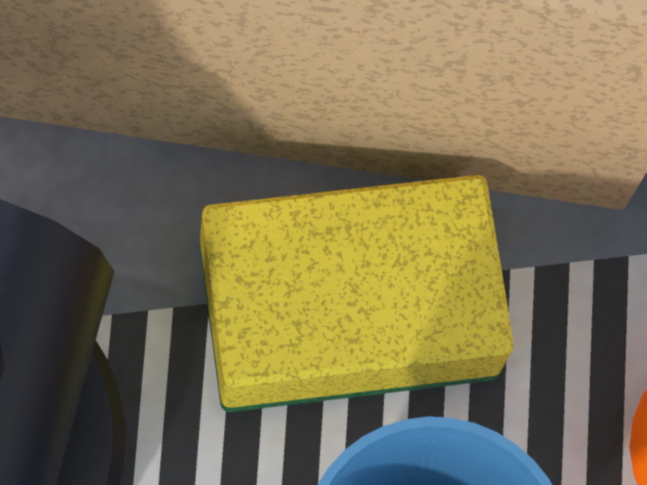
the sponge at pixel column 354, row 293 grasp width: 99mm.
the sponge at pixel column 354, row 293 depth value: 863mm.
